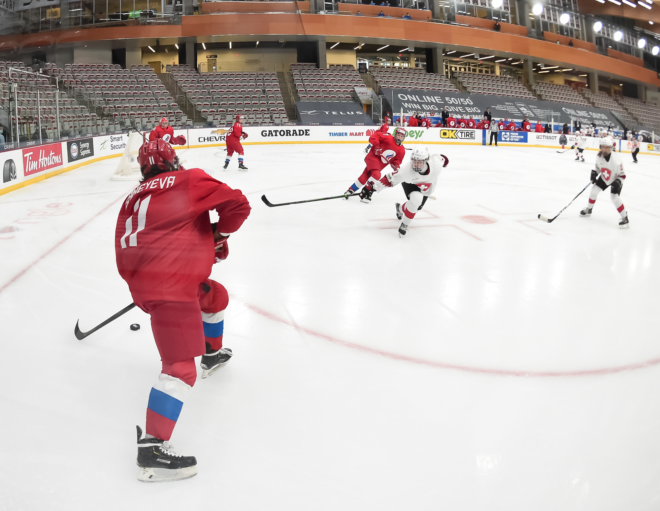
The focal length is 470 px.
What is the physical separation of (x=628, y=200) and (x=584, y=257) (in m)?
5.18

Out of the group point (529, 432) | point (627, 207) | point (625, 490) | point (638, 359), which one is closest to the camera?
point (625, 490)

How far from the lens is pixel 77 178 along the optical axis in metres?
11.3

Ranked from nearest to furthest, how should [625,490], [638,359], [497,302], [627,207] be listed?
[625,490] → [638,359] → [497,302] → [627,207]

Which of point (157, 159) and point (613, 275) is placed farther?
point (613, 275)

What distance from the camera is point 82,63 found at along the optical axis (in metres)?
22.5

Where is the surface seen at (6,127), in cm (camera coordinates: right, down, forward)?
(-633, -250, 924)

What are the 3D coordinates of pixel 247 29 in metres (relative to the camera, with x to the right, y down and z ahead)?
(-4.42, -12.16, 25.42)

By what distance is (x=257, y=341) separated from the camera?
11.4 feet

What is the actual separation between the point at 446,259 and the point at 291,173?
7.25 m

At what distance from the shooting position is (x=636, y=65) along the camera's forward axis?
132 feet

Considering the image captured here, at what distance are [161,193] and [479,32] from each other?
33.7 metres

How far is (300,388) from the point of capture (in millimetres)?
2875

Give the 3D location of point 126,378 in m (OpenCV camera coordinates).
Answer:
(-1.29, 0.78, 3.00)

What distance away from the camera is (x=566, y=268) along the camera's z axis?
532cm

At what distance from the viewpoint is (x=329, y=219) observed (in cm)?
730

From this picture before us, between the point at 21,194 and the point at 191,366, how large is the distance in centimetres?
899

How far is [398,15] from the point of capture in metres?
29.0

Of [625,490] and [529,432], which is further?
[529,432]

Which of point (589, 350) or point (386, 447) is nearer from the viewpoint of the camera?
point (386, 447)

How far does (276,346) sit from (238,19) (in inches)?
1022

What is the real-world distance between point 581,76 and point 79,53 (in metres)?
38.8

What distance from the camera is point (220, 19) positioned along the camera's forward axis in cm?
2519
